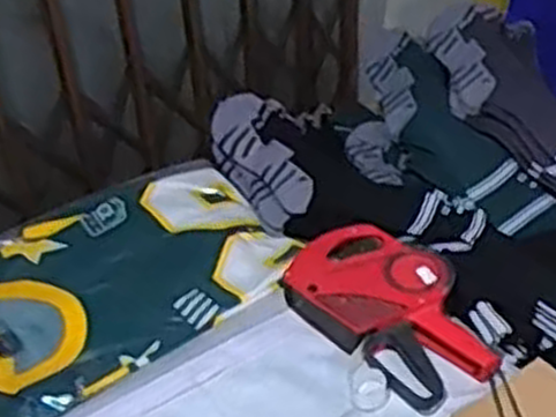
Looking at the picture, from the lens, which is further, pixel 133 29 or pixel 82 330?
pixel 133 29

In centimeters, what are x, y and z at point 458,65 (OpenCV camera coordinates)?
(24.8, -19.7, 125.9)

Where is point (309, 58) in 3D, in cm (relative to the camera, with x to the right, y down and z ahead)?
(8.7, -40.5, 251.2)

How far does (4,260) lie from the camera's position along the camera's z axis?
105.7cm

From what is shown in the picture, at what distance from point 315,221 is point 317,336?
0.204 metres

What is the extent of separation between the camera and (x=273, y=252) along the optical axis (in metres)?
1.045

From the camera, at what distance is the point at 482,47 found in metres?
1.258

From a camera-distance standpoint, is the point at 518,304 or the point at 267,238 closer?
the point at 518,304

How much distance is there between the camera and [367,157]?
1.236 m

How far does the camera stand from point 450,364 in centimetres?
84.0

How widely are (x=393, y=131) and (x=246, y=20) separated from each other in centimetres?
117.0

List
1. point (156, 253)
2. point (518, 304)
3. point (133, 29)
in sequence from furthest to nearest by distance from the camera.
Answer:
point (133, 29), point (156, 253), point (518, 304)

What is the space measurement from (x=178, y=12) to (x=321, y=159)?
3.822ft

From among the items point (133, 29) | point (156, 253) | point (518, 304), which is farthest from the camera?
point (133, 29)

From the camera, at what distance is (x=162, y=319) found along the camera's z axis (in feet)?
3.110

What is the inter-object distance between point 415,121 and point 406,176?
0.082 meters

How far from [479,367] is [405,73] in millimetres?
562

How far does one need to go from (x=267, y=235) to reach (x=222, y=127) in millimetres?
183

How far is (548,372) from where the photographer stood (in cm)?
84.8

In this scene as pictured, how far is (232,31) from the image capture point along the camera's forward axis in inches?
90.45

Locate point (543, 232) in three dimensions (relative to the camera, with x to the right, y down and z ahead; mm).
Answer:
(332, 30, 1130)

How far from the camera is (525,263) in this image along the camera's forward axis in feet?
3.225
